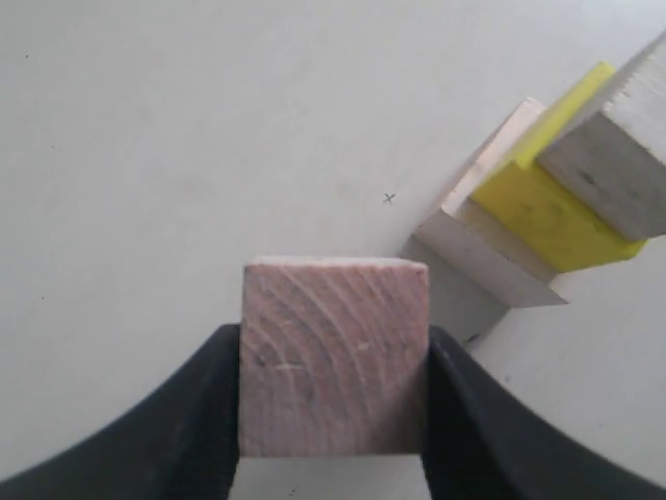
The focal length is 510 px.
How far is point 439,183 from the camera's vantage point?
13.78 inches

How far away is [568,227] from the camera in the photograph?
216mm

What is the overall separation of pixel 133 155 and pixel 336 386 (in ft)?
0.960

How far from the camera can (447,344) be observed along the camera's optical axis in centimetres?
10.8

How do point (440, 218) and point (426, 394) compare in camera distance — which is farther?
point (440, 218)

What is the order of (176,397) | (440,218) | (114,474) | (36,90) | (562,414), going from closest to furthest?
(114,474)
(176,397)
(440,218)
(562,414)
(36,90)

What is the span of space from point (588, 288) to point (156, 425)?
0.328 meters

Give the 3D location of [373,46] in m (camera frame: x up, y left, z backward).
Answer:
(0.129, -0.030, -0.369)

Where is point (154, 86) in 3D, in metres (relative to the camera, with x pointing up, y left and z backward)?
(0.097, 0.123, -0.358)

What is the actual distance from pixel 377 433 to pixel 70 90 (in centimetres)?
35.9

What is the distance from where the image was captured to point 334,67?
1.197 feet

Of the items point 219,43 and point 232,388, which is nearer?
point 232,388

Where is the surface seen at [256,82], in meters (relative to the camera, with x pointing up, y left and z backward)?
(0.101, 0.052, -0.361)

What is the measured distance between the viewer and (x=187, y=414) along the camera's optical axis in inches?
3.15

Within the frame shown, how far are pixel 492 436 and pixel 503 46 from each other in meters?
0.352

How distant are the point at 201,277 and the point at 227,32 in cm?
17.5

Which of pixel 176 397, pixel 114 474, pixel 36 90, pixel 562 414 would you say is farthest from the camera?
pixel 36 90

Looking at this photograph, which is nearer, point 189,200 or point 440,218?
point 440,218

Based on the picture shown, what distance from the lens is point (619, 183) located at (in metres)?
0.173

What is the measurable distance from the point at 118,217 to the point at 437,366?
28.9 centimetres

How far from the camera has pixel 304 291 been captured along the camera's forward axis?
105mm

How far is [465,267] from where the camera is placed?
32.1cm

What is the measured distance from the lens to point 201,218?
34.1 cm
